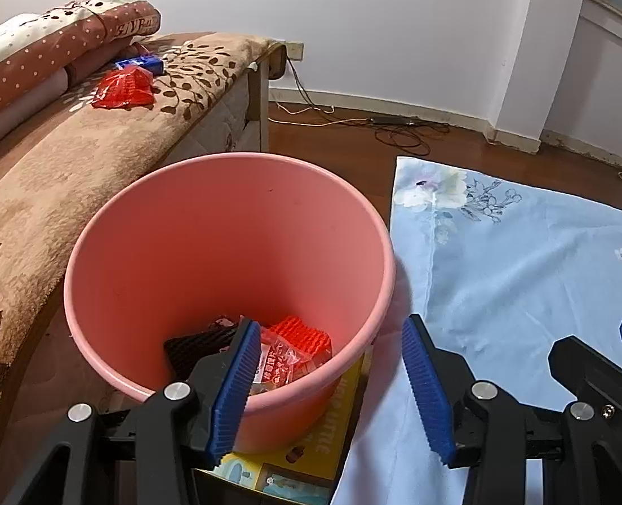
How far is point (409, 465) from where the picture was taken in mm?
151

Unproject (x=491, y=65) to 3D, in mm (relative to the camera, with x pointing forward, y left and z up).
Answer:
(1326, -862, 896)

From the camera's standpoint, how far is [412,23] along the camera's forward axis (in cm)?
126.7

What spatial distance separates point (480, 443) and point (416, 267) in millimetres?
199

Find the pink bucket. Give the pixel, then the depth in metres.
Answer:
(161, 253), 0.297 metres

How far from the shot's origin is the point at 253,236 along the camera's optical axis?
1.091ft

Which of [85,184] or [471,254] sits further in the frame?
[85,184]

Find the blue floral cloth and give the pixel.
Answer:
(527,281)

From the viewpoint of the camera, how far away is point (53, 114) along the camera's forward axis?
37.9cm

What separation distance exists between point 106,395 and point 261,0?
162.5cm

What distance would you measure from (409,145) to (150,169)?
49.48 inches

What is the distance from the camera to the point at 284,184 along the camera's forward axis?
0.295m

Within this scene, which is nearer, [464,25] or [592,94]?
[464,25]

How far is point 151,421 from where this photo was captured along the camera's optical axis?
0.218 ft

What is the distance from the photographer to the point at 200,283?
351 millimetres

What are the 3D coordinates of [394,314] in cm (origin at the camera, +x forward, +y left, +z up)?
(23.2, -5.7, -4.3)

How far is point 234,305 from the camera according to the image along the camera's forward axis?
0.392 meters

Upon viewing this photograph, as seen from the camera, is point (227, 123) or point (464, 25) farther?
point (464, 25)

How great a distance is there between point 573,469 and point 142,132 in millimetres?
471
